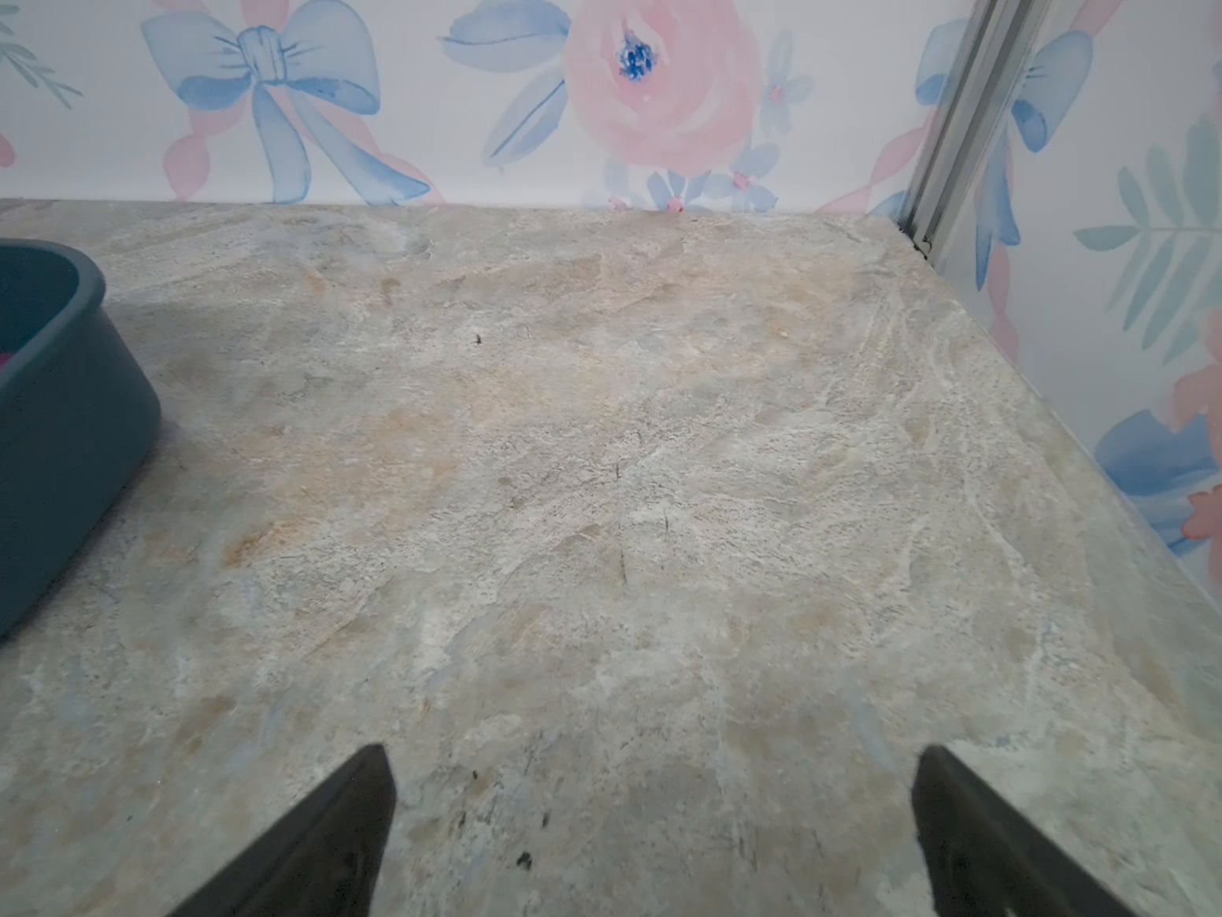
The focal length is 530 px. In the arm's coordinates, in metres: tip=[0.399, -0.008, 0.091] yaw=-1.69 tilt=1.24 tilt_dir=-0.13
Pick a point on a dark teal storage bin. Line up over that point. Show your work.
Dark teal storage bin: pixel (50, 435)
Where the gripper would land: (649, 875)
Offset right in the image ≈ -0.216 m
Offset up in the image ≈ 0.105 m
Image right, in the arm's axes = (cos(yaw), sin(yaw)) = (cos(-1.69), sin(-1.69)) = (-0.119, -0.993)
Image up, in the arm's axes = (-sin(yaw), cos(yaw)) = (0.993, -0.119)
Move = offset right × image right + offset up × image up = -0.216 × (-0.119, -0.993) + 0.105 × (0.993, -0.119) = (0.130, 0.202) m
New position = tip + move = (0.399, -0.008) + (0.130, 0.202) = (0.529, 0.194) m
Distance to move = √(0.130² + 0.202²) = 0.240 m
Already lined up (within 0.02 m)? 0.240 ≥ 0.02, so no
